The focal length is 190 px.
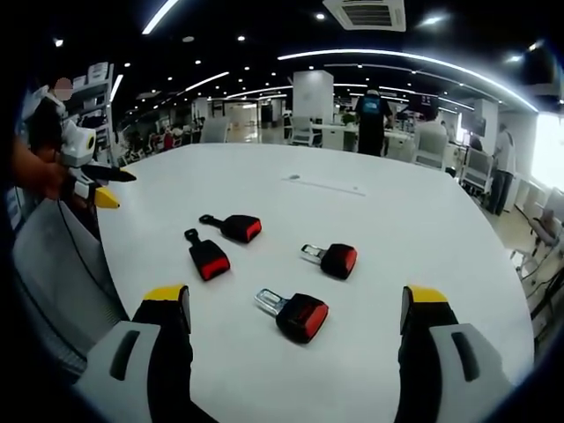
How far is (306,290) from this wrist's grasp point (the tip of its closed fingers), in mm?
133

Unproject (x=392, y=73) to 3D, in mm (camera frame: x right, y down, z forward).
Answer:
(3423, -4392, 4223)

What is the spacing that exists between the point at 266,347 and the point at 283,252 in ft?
0.567

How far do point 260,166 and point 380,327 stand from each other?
0.765 metres

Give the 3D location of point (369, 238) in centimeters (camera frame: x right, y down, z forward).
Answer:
(16.1, 6.2, 34.1)

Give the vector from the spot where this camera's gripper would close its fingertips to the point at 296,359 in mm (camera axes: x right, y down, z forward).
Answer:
(5, 105, 28)

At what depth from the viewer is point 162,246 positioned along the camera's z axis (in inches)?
12.86

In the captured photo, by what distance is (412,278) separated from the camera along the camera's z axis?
238 millimetres

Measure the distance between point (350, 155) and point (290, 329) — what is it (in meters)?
0.996

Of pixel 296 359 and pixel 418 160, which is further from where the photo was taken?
pixel 418 160

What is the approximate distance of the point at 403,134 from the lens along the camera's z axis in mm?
2744

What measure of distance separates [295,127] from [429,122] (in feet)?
8.414

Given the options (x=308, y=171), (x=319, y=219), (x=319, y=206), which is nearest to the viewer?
(x=319, y=219)

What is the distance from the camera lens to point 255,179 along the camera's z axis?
0.664 metres

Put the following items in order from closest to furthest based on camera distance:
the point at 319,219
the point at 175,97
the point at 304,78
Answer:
the point at 319,219 → the point at 304,78 → the point at 175,97

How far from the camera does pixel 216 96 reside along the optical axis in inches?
231.24

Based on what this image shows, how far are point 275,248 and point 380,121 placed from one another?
291.8 cm

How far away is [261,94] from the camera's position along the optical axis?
5935mm

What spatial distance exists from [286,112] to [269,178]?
5.718 meters

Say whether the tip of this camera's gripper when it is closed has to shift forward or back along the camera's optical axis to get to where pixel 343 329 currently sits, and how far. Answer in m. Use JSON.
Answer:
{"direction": "forward", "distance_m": 0.059}

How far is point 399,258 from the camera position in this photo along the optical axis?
28.2 cm

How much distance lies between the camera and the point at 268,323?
0.197 metres

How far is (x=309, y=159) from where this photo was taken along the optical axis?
906 millimetres

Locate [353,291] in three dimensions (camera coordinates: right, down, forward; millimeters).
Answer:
(93, 120, 236)

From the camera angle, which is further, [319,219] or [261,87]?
[261,87]

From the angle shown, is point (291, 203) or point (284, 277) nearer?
point (284, 277)

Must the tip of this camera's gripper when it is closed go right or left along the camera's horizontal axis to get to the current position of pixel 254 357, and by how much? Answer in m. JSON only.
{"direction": "left", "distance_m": 0.042}
